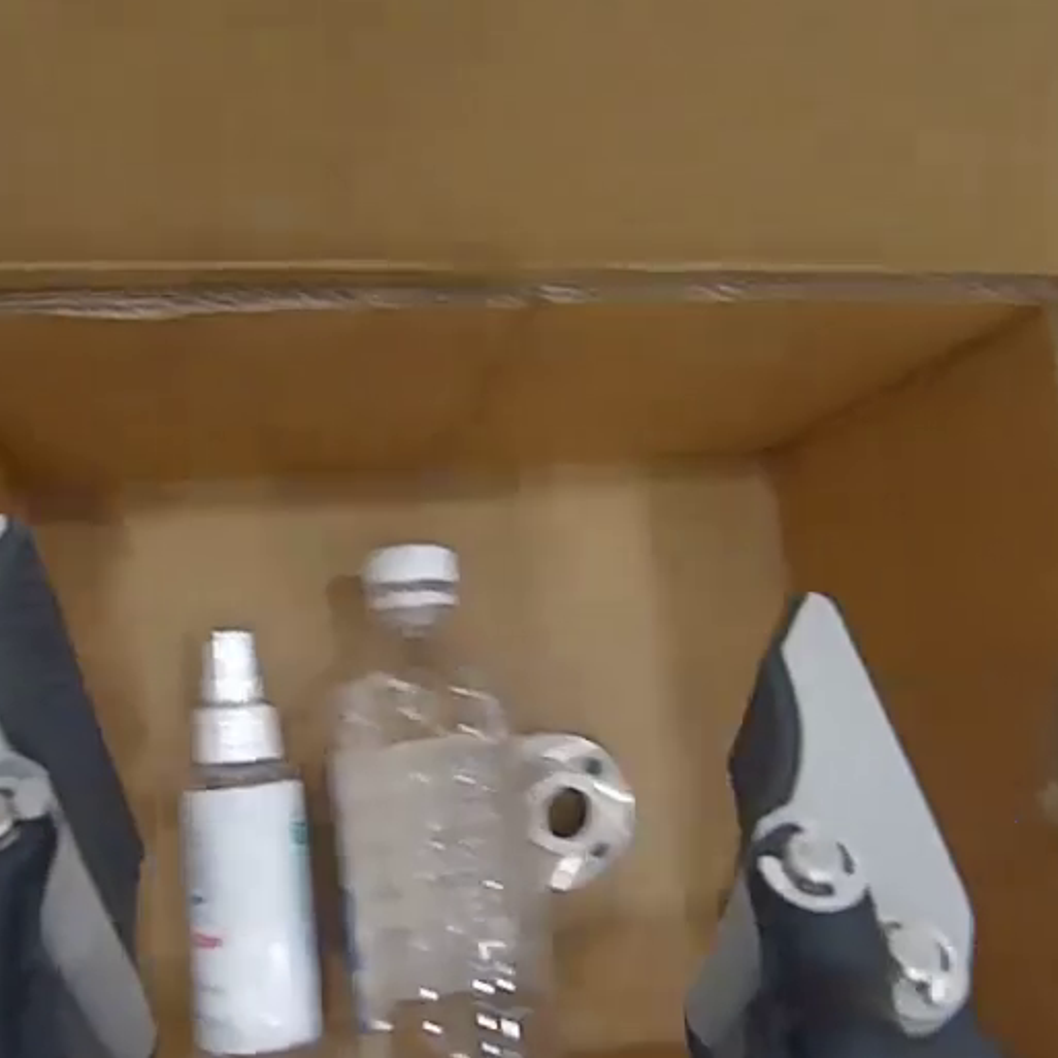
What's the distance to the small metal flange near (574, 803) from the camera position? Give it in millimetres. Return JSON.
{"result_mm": 355}
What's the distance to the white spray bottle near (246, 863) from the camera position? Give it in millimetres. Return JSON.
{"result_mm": 308}
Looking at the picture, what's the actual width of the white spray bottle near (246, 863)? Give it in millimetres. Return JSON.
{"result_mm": 40}
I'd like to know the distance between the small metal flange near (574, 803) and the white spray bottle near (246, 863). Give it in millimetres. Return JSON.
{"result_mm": 120}
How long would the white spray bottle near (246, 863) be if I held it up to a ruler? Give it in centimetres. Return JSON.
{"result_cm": 13.4}
